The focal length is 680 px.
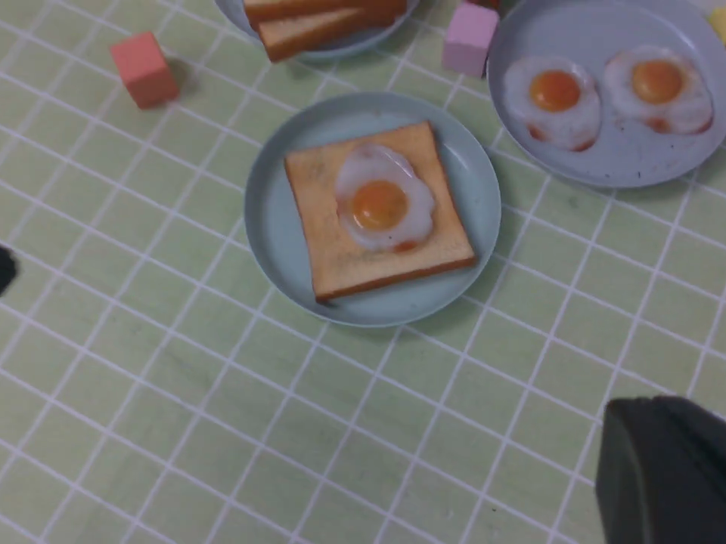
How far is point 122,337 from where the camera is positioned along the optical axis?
0.49 m

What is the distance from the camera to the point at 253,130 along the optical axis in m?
0.55

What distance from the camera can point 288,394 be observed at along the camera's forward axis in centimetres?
47.5

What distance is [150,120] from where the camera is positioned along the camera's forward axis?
21.81 inches

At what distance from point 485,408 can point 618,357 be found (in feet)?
0.33

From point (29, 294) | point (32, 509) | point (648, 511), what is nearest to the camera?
point (648, 511)

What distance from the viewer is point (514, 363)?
0.47 metres

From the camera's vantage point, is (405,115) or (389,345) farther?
(405,115)

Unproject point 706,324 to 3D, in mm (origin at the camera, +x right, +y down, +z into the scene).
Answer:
(240, 37, 476)

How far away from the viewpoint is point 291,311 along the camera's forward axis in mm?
495

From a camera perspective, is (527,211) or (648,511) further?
(527,211)

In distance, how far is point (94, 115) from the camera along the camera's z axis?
1.829 ft

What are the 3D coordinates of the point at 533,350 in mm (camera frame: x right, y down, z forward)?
(119, 55, 476)

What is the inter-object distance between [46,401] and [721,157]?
1.728ft

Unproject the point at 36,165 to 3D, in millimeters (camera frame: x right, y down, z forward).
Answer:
(-255, -83, 545)

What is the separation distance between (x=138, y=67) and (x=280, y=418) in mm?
283

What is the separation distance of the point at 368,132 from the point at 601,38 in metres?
0.21

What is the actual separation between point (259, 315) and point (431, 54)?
25.7cm

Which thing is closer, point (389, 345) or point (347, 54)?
point (389, 345)

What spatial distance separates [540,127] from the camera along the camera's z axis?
1.736ft

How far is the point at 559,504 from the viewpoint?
0.44m

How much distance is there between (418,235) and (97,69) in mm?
306

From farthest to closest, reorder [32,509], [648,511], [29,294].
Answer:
[29,294] > [32,509] > [648,511]
